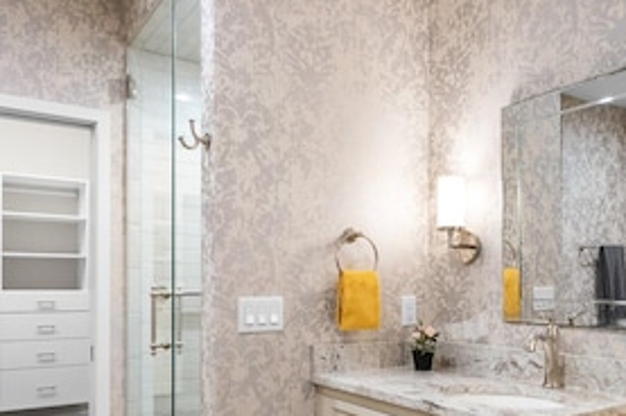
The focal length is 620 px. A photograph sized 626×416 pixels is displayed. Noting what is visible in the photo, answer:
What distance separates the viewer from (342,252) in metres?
2.39

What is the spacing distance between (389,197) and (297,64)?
620 mm

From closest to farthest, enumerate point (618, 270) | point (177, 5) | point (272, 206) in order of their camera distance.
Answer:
point (618, 270) → point (272, 206) → point (177, 5)

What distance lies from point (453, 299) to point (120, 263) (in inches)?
65.3

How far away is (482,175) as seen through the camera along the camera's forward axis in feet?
7.86

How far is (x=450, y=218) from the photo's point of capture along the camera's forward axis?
7.82 feet

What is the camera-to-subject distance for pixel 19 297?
5157 mm

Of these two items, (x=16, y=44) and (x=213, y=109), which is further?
(x=16, y=44)

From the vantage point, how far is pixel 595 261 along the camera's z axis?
76.6 inches

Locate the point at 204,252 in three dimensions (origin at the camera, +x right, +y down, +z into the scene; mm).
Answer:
(-366, 166, 2200)

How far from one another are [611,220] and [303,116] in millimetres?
1125

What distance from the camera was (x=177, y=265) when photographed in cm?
258

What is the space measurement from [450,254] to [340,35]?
95 cm

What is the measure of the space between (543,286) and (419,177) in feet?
2.42

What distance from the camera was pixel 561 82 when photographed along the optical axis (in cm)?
213

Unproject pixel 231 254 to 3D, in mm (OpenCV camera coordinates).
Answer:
(-268, 170, 2155)

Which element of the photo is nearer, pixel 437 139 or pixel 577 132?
pixel 577 132

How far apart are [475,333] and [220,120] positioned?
1.23 metres

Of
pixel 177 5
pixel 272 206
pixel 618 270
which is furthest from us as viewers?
pixel 177 5

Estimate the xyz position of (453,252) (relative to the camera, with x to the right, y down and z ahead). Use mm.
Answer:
(575, 188, 2487)

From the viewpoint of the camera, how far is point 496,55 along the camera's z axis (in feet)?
7.85

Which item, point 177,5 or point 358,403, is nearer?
point 358,403

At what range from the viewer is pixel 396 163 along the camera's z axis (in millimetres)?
2556
